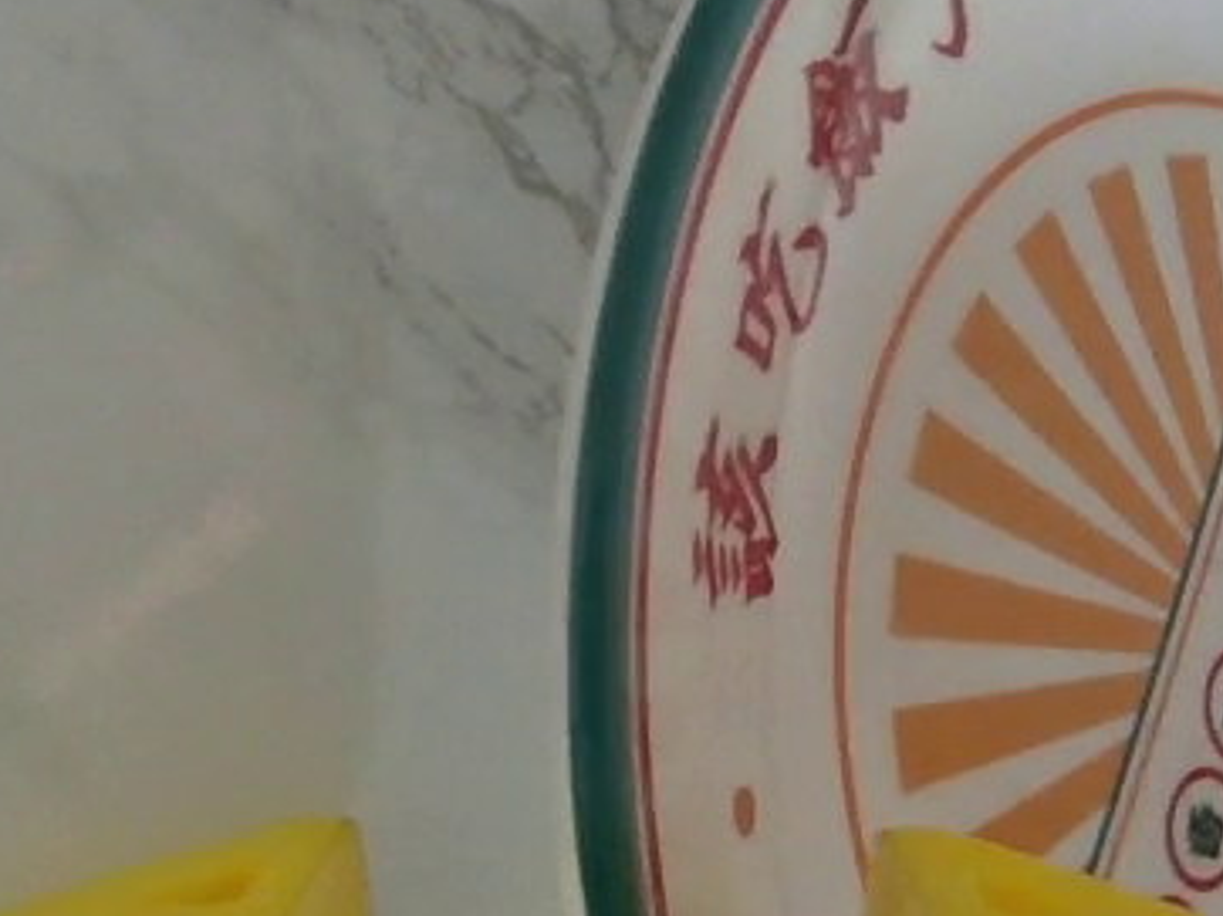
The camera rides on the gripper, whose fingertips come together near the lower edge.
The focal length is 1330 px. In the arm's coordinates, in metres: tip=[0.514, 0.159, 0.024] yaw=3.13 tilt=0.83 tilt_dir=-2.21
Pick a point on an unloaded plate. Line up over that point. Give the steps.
Unloaded plate: pixel (1153, 525)
Spot straight below the gripper: (546, 871)
Gap right in the image ≈ 0.067 m
Gap up in the image ≈ 0.031 m
Image right, in the arm's axes = (cos(yaw), sin(yaw)) = (cos(3.13), sin(3.13)) = (-1.000, 0.012)
Image up, in the arm's axes = (-sin(yaw), cos(yaw)) = (-0.012, -1.000)
Move = gap right × image right + gap up × image up = 0.067 × (-1.000, 0.012) + 0.031 × (-0.012, -1.000) = (-0.067, -0.030) m
New position = tip + move = (0.514, 0.159) + (-0.067, -0.030) = (0.447, 0.129) m
Length of the move = √((-0.067)² + (-0.030)²) = 0.073 m
Lined up already (within 0.02 m)? 0.073 ≥ 0.02, so no
